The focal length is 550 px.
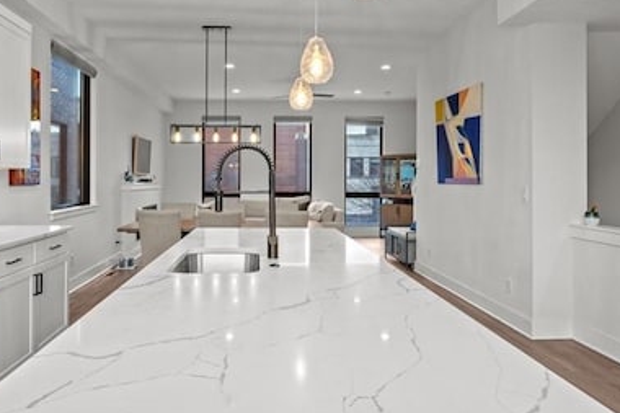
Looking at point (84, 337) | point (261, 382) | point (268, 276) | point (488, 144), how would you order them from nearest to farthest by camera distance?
point (261, 382)
point (84, 337)
point (268, 276)
point (488, 144)

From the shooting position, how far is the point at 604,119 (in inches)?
222

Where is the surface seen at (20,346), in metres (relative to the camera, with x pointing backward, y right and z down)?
(-3.09, -1.67, 0.81)

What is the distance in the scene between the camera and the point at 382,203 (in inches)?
412

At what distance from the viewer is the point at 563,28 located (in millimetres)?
4138

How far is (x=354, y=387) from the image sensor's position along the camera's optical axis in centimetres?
90

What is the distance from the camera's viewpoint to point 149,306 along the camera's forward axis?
138 centimetres

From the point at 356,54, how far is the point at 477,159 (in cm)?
239

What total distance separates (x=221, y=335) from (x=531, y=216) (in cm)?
354

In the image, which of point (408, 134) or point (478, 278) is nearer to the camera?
point (478, 278)

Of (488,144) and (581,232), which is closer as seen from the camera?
(581,232)

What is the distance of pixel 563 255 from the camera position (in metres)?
4.23

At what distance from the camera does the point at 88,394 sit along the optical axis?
826 mm

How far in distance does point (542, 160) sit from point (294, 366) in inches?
143

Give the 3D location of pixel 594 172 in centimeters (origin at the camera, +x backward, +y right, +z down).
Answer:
(-576, 281, -35)

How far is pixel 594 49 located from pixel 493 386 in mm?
4659

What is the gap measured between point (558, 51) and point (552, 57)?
0.07 meters

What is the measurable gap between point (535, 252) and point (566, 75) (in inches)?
51.3

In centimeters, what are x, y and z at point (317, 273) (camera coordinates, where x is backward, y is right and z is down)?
(-191, 2, 23)

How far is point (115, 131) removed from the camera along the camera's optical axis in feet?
23.0

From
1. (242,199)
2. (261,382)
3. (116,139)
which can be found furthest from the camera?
(242,199)

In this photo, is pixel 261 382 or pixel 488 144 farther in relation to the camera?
pixel 488 144

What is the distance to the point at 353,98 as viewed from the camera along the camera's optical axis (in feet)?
34.5
